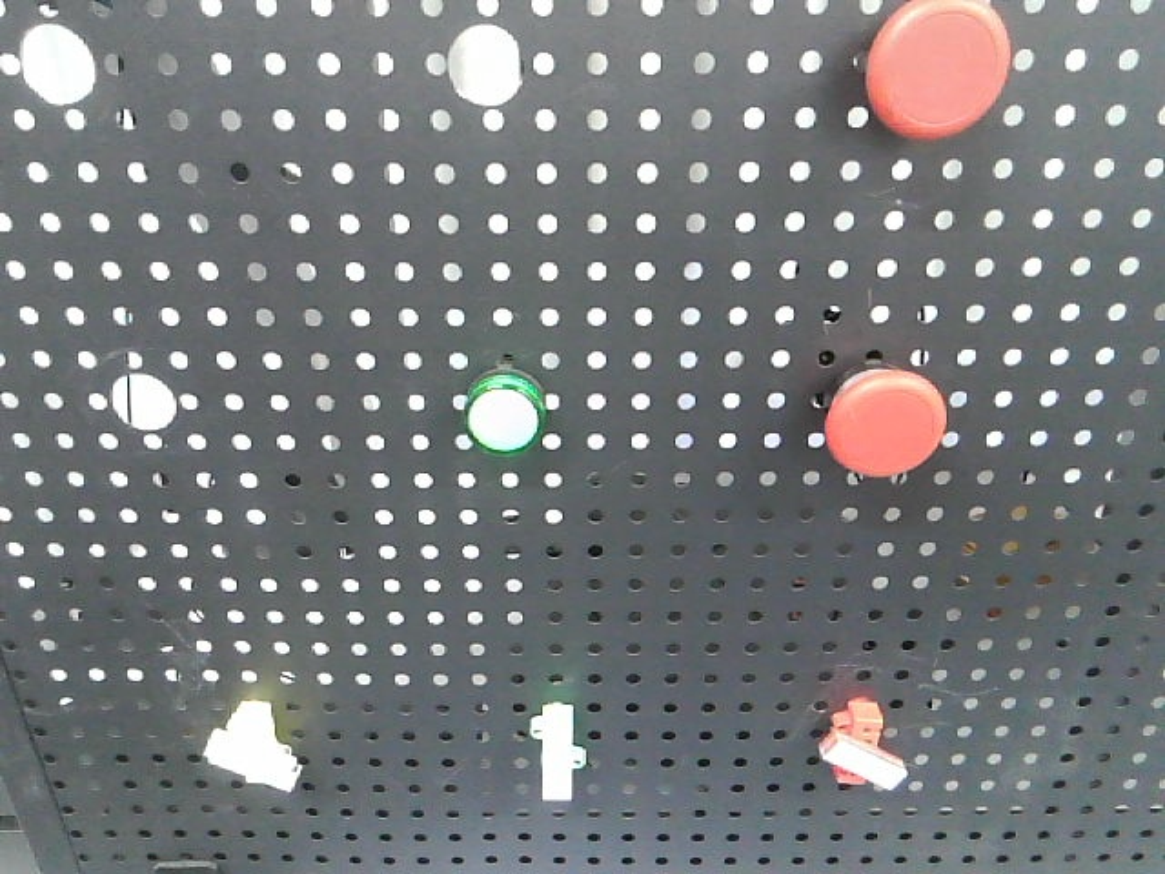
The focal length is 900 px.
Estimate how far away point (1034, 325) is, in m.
0.303
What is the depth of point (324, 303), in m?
0.297
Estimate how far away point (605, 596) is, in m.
0.351
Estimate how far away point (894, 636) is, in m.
0.364
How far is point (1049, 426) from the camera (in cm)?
32.0
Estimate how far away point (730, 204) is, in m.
0.284
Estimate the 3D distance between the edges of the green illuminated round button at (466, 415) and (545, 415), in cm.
2.6
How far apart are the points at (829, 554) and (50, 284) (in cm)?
29.1
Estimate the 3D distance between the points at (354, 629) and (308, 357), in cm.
11.7
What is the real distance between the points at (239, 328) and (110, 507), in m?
0.094
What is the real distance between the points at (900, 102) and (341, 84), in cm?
16.3
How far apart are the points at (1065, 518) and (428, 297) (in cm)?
25.0
